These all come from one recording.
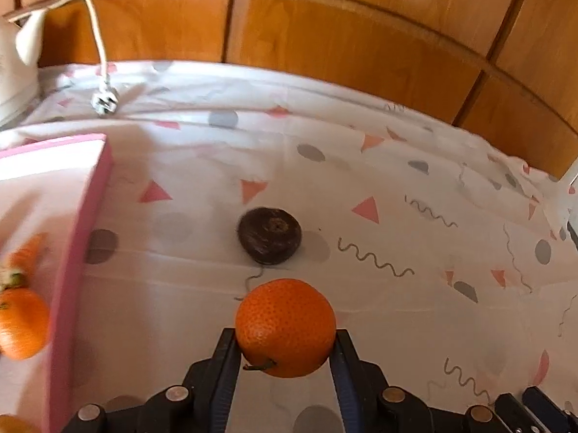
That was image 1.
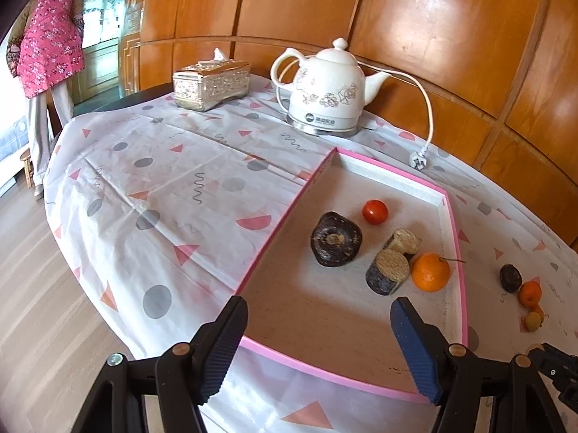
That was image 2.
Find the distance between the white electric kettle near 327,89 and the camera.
About 38 cm
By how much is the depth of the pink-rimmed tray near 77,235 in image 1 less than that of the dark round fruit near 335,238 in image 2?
7 cm
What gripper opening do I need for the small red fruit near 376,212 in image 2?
About 3 cm
